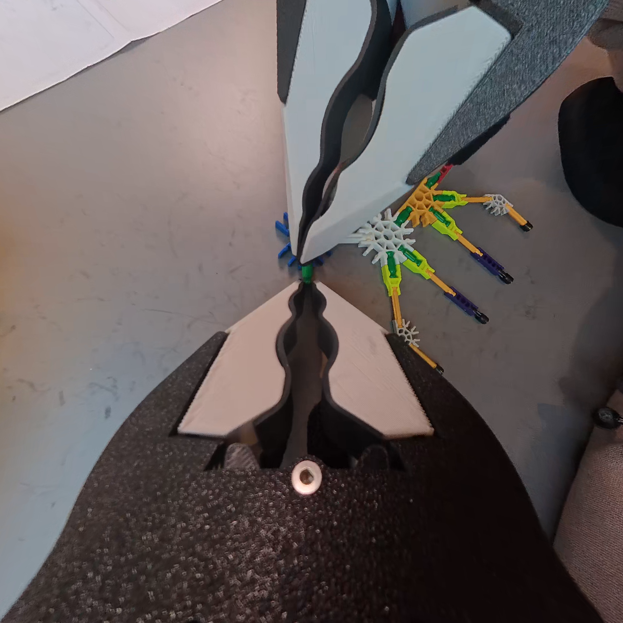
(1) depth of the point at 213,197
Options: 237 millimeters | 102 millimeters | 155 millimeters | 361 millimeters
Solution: 155 millimeters
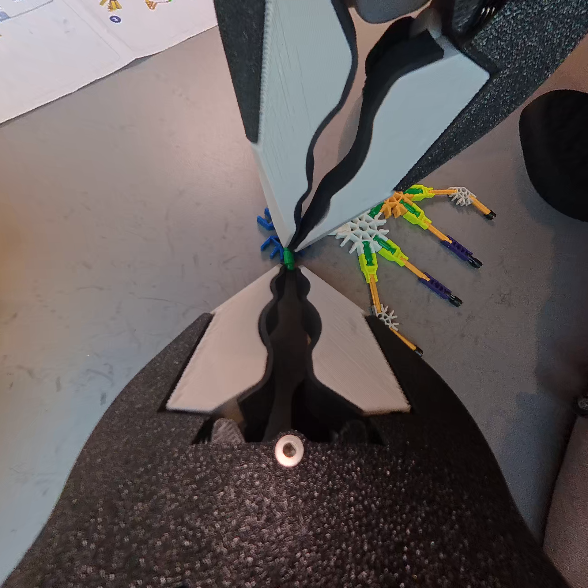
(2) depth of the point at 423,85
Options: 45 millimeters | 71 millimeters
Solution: 71 millimeters
